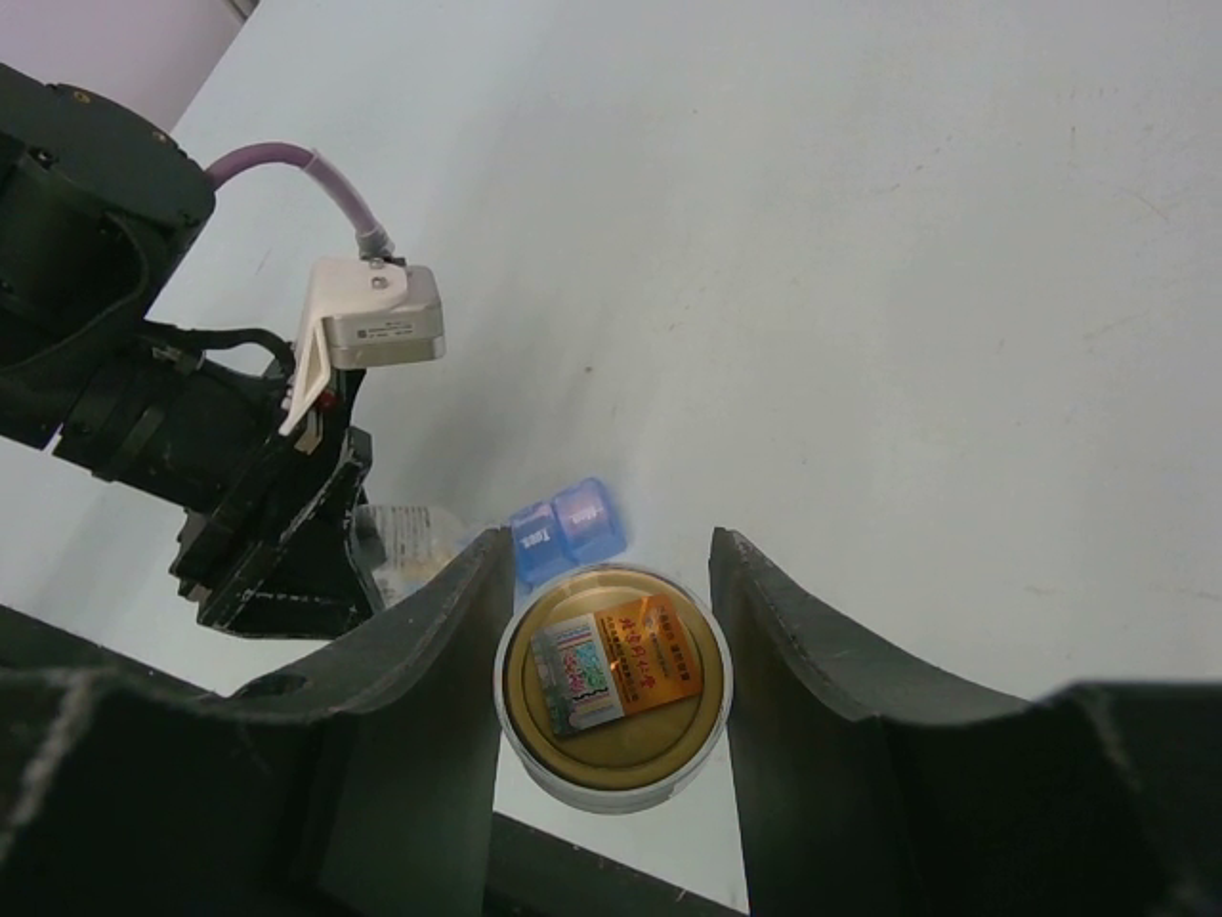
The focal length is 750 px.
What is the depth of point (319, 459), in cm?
28.0
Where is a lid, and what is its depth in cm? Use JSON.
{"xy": [631, 753], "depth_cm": 11.0}
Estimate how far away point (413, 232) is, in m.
0.566
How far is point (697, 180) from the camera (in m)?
0.492
